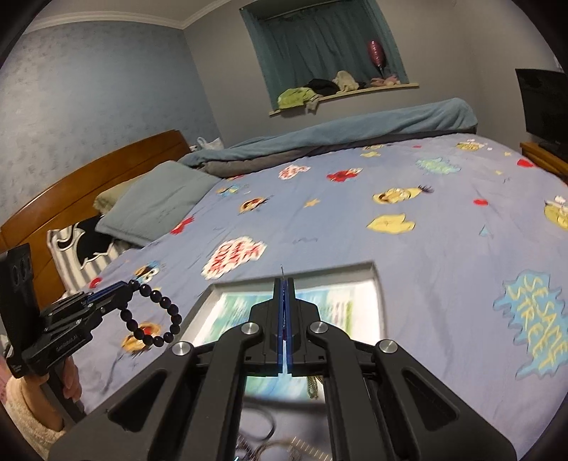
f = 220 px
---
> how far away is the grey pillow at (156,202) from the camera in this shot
It's roughly 93.8 cm from the lens.
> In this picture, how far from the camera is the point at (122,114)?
The point at (122,114) sits about 115.8 cm away.
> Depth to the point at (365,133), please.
Somewhere near 98.3 cm.
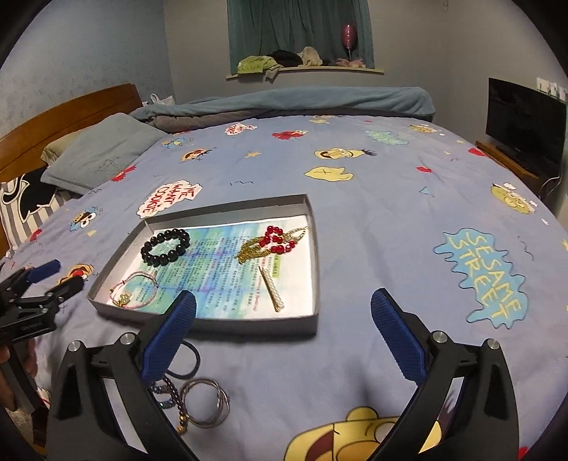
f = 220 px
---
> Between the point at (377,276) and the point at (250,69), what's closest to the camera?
I'd say the point at (377,276).
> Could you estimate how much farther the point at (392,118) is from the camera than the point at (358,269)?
It's 66.1 cm deeper.
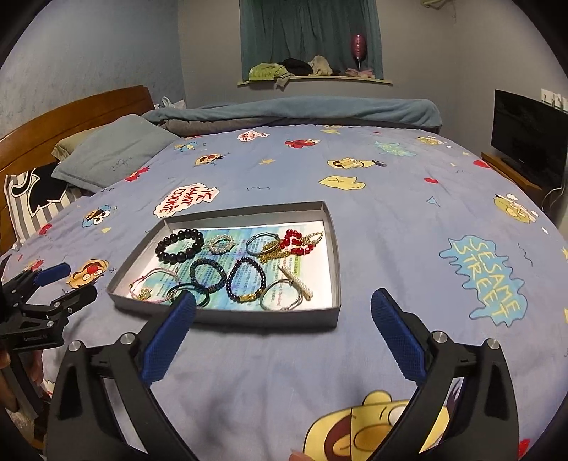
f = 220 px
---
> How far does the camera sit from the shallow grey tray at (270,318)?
Around 18.6 cm.
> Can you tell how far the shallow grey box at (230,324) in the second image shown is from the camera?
The depth is 16.7 cm.
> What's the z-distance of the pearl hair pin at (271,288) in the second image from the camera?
22.6 cm from the camera.
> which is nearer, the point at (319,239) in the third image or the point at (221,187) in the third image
The point at (319,239) in the third image sits closer.
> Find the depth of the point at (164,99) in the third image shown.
Its depth is about 161.2 cm.
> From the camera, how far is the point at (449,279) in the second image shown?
I'd estimate 19.1 cm.
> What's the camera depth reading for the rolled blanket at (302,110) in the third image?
Roughly 105.3 cm from the viewpoint.
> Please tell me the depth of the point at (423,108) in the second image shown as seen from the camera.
About 84.3 cm.
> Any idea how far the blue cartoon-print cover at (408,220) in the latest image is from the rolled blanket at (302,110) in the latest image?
Close to 98.4 cm.
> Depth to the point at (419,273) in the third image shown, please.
Estimated at 22.7 cm.
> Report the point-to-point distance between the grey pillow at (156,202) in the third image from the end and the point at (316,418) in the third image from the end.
That's roughly 106.5 cm.
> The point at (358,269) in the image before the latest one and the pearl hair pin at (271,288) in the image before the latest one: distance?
Roughly 9.7 cm.
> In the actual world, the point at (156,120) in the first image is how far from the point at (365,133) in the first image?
~165.4 cm
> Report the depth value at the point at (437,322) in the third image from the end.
I'd estimate 19.4 cm.
